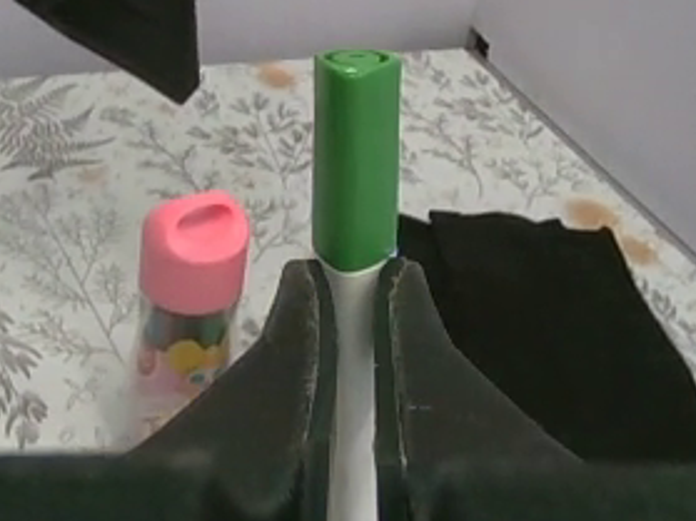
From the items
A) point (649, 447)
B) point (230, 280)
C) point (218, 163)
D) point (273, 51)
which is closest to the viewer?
point (230, 280)

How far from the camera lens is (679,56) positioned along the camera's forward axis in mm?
673

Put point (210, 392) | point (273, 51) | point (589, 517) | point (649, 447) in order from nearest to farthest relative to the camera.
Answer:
point (589, 517) < point (210, 392) < point (649, 447) < point (273, 51)

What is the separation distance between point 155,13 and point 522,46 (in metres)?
0.527

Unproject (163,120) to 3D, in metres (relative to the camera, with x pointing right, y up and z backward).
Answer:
(-0.126, 0.096, -0.667)

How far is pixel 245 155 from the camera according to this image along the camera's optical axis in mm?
652

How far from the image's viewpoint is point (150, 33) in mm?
359

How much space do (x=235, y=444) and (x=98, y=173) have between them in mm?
550

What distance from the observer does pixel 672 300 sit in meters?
0.613

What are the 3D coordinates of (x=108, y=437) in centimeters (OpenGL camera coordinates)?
(-10.9, -7.9, -45.7)

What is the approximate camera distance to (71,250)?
54.9 centimetres

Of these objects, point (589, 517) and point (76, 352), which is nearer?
point (589, 517)

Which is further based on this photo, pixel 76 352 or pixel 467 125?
pixel 467 125

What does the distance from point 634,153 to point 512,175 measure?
0.106m

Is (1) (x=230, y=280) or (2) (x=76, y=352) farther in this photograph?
(2) (x=76, y=352)

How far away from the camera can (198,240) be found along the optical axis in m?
0.380

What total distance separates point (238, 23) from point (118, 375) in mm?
383

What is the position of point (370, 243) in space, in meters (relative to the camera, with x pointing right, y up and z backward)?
(0.003, 0.003, -0.140)

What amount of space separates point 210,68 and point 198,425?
674 millimetres

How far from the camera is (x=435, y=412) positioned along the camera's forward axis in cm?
8.9

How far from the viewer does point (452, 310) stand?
0.537 m

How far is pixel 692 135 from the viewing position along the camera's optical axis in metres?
0.676

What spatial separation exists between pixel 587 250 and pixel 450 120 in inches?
6.96
